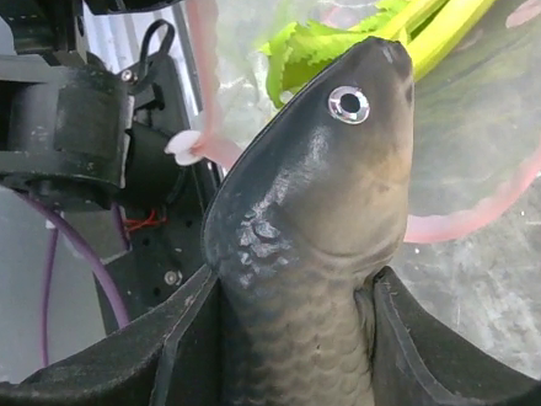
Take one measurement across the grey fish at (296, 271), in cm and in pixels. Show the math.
Actual span ≈ 3.9 cm
Edges: (209, 265), (371, 277)
Span in the image = sqrt((371 - 209)^2 + (277 - 265)^2) = 162 px
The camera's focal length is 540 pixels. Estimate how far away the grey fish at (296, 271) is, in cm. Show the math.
Depth = focal length * actual span / span in the image = 540 * 3.9 / 162 = 13.0 cm
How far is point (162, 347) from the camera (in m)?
0.085
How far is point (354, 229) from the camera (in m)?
0.123
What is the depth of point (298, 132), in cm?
12.5
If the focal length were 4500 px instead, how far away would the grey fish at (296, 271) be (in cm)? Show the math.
Depth = focal length * actual span / span in the image = 4500 * 3.9 / 162 = 108.3 cm
